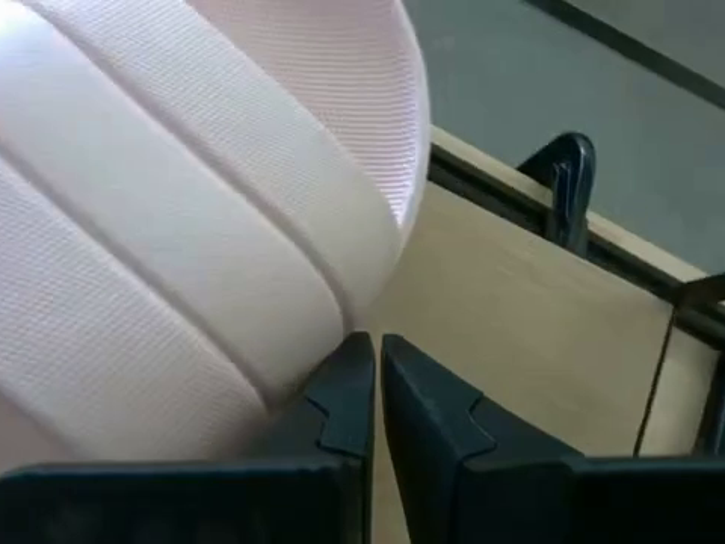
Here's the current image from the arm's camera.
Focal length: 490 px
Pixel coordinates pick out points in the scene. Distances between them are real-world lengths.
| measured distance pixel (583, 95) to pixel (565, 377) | 145 cm |
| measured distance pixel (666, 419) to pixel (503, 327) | 22 cm |
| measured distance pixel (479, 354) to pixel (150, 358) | 9 cm |
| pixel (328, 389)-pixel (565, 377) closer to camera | pixel (328, 389) |
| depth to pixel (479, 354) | 14 cm |
